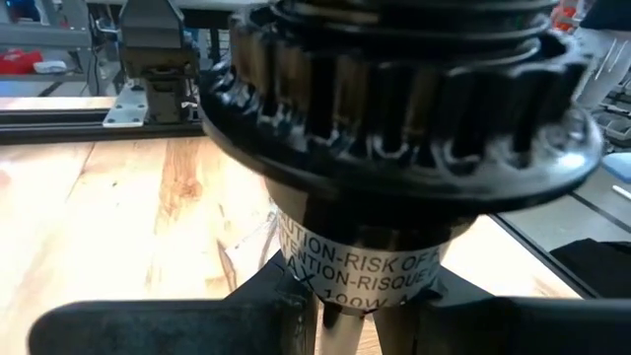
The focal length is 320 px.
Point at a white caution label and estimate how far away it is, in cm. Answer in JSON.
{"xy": [365, 279], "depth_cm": 5.8}
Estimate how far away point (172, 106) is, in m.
0.41
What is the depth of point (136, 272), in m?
0.25
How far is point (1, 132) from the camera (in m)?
0.36
